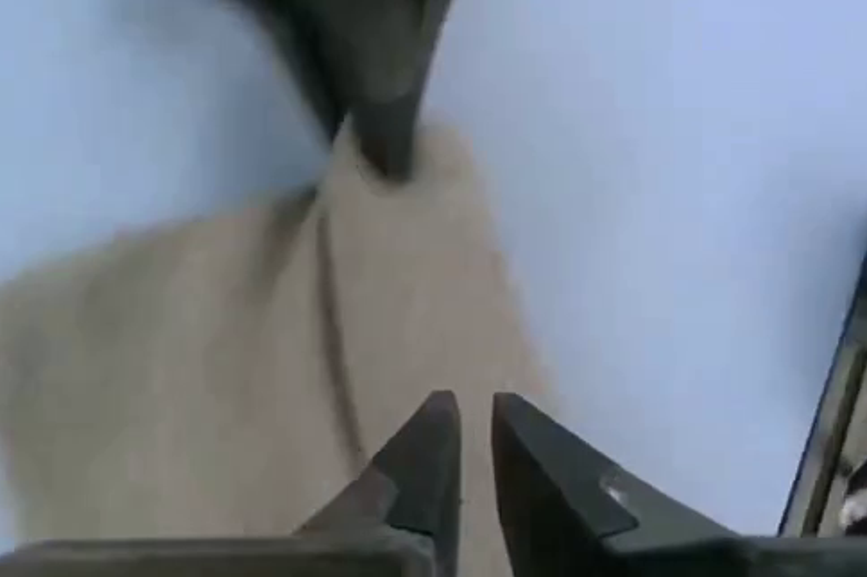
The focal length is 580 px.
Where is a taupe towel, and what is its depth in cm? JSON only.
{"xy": [282, 357], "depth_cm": 19.4}
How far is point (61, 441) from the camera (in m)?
0.178
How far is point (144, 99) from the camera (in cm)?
20.2
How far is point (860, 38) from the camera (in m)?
0.271
